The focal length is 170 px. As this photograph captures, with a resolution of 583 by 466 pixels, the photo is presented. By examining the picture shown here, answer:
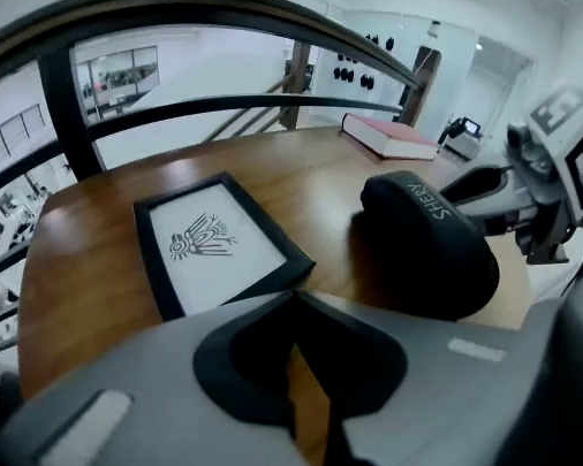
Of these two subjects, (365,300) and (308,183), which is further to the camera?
(308,183)

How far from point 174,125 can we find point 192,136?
0.714ft

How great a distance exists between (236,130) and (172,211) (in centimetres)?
193.7

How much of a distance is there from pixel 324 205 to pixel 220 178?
126 millimetres

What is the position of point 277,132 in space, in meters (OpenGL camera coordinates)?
(-0.031, 0.213, -0.331)

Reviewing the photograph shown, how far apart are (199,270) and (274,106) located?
0.425 metres

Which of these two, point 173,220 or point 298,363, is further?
point 173,220

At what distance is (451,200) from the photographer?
0.478 ft

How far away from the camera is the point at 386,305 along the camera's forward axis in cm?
13.4

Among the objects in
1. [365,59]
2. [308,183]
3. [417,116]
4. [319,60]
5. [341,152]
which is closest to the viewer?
[308,183]

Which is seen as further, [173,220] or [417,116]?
[417,116]

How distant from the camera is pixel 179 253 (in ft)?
0.409

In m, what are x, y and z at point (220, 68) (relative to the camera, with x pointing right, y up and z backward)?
(-0.670, 1.498, -1.114)

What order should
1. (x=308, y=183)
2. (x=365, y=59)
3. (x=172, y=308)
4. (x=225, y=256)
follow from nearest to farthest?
(x=172, y=308)
(x=225, y=256)
(x=308, y=183)
(x=365, y=59)

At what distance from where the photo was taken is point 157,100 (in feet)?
3.217

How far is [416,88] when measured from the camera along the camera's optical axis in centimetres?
70.9

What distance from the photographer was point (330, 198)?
21.3 centimetres

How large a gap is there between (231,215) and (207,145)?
0.616 feet

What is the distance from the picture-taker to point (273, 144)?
0.950ft

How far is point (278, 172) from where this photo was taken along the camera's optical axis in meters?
0.233

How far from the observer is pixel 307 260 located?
138 mm

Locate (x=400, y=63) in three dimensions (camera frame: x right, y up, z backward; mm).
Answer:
(470, 704, -454)

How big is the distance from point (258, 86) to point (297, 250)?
2.071m
